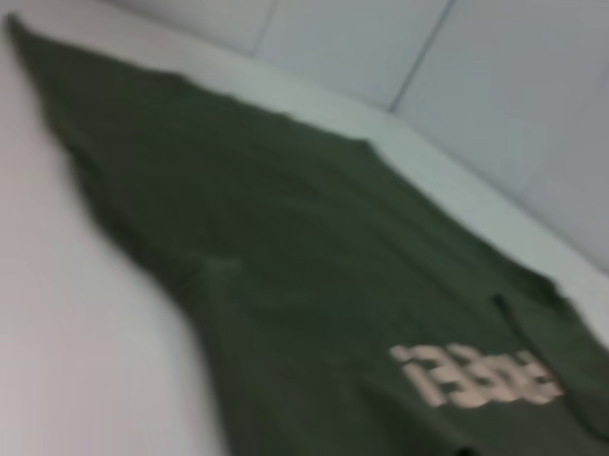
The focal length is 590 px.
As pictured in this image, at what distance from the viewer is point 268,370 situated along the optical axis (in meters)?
0.304

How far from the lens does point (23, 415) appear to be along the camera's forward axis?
0.723ft

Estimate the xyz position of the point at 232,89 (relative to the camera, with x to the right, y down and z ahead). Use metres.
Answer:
(-0.100, -0.193, 0.824)

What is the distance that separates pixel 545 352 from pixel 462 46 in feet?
2.851

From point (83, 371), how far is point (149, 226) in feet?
0.469

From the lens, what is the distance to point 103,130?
1.587 feet

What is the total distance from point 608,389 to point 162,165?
1.370 ft

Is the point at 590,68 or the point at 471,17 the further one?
the point at 471,17

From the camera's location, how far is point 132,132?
0.511 metres

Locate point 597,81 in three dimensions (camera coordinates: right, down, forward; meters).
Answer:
(0.492, -0.247, 1.015)

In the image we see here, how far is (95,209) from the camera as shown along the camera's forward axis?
371 millimetres

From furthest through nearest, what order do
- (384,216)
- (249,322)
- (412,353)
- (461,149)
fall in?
(461,149) > (384,216) > (412,353) > (249,322)

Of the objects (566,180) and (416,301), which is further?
(566,180)

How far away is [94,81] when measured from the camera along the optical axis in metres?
0.572

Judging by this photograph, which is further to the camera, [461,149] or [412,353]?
[461,149]

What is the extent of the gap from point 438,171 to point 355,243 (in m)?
0.533

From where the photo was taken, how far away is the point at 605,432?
1.432 ft

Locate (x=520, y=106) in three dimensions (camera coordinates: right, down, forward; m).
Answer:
(0.401, -0.226, 1.118)

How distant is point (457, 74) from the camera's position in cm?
123.0

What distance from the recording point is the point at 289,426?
0.277 m

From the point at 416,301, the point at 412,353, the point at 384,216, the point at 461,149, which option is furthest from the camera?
the point at 461,149

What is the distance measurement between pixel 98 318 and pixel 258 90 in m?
0.659

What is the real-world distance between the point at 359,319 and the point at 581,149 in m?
0.778
